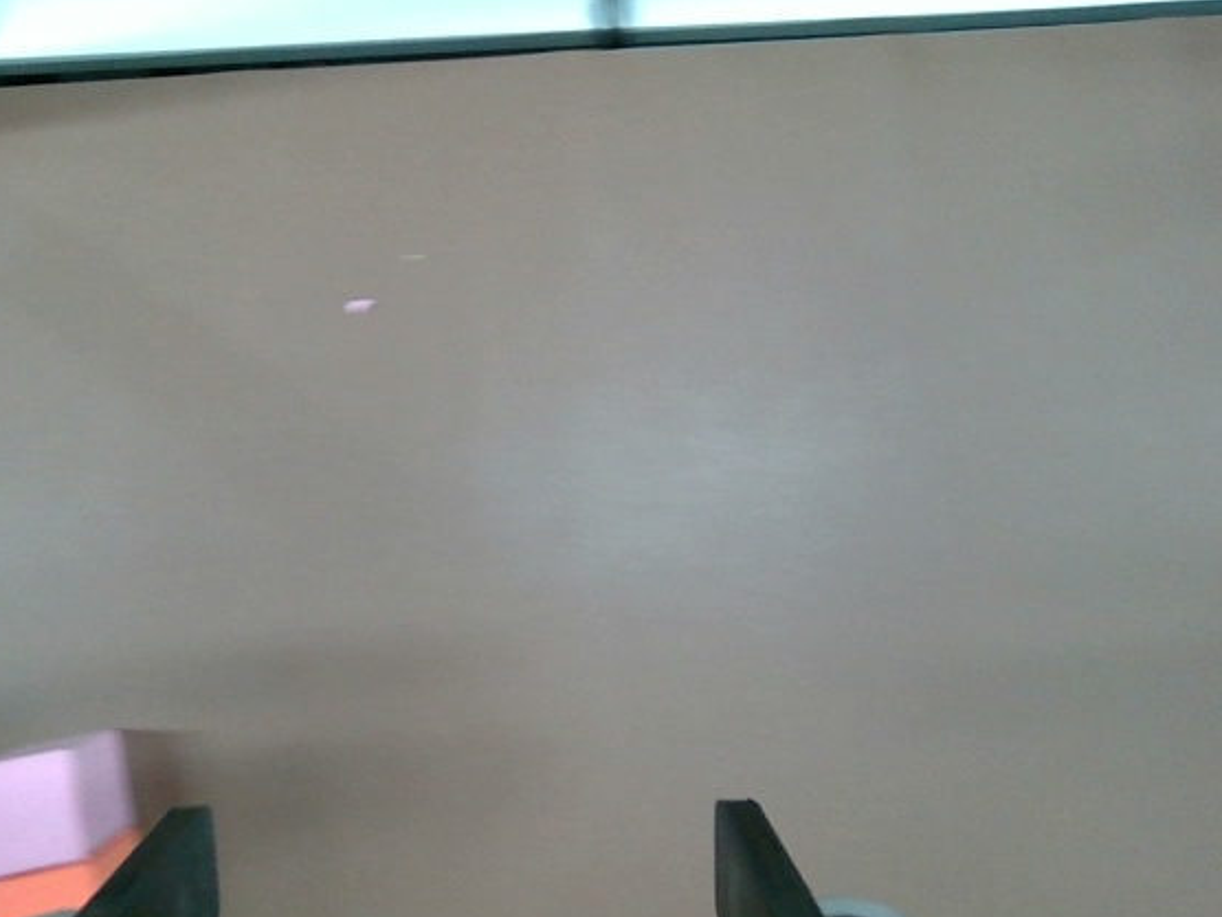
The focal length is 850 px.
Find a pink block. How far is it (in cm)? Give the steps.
Pixel: (38, 808)
Edges: (33, 748), (56, 864)
Apparent size = sqrt((56 - 33)^2 + (864 - 748)^2) = 118 px
Actual size ≈ 6.3 cm
Depth = focal length * actual size / apparent size = 850 * 6.3 / 118 = 45.4 cm
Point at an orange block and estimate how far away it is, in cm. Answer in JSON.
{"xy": [14, 898], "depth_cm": 44.9}
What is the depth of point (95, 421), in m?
0.528
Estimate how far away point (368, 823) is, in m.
0.521
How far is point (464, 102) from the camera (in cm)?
54.7
